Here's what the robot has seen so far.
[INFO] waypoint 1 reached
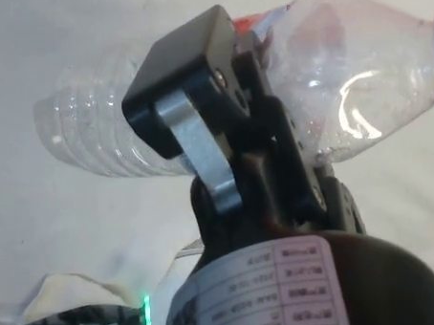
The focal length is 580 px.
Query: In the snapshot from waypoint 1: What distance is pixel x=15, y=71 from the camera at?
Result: 51.1 cm
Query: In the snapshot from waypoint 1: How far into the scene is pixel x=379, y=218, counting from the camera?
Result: 78.0 cm
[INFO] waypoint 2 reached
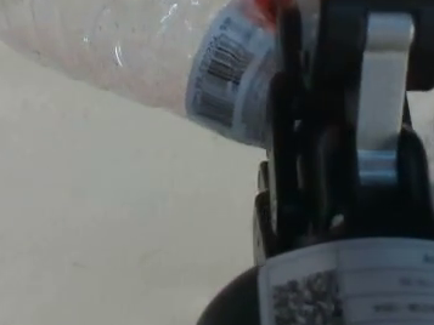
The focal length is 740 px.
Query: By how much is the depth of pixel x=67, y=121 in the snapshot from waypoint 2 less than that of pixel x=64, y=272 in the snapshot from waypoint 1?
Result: 25.7 cm
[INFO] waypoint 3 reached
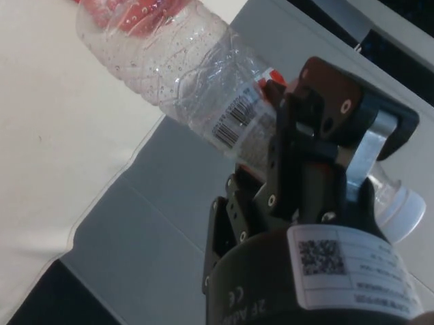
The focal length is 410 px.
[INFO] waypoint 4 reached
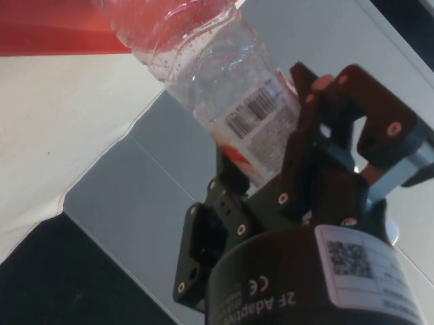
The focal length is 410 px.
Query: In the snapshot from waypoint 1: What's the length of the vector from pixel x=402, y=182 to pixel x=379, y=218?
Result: 7.7 cm
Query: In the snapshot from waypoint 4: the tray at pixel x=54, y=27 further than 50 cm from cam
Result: No
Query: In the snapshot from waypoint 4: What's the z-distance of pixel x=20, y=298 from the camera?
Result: 117.7 cm
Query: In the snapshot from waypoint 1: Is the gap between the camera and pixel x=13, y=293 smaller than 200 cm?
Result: Yes
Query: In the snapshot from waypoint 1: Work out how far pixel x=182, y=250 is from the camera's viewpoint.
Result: 77.6 cm
